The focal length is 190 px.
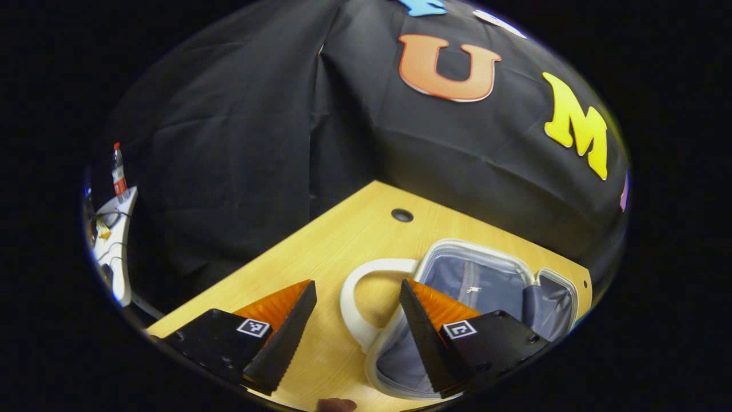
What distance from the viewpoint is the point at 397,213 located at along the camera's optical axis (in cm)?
38.9

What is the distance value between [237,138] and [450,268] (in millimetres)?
554

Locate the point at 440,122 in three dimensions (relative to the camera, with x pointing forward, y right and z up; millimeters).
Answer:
(386, 192, 247)

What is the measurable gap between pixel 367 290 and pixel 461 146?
423mm

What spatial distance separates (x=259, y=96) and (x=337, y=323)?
556 millimetres

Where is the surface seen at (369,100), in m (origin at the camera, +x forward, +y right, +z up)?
(0.415, 0.012, 0.335)

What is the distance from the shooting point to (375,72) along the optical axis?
1.204 ft

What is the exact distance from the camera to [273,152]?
43.7 centimetres

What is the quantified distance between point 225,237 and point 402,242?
1.829 ft

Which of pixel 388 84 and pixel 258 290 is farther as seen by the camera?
pixel 388 84

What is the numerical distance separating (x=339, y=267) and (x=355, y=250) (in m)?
0.046

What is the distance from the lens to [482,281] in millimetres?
190

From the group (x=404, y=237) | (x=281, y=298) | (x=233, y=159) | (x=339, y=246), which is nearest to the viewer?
(x=281, y=298)

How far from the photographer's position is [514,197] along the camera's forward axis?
0.367m

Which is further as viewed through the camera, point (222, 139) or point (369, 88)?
point (369, 88)

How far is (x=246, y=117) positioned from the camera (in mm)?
337

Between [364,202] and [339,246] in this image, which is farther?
[364,202]

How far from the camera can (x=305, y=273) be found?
0.700ft

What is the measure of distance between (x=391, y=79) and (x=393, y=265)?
514 millimetres

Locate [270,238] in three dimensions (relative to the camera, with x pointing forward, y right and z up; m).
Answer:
(0.566, -0.331, -0.122)

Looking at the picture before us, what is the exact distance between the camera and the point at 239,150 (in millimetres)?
377

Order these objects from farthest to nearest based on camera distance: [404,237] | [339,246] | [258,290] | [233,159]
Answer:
1. [233,159]
2. [404,237]
3. [339,246]
4. [258,290]

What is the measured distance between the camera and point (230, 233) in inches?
18.54
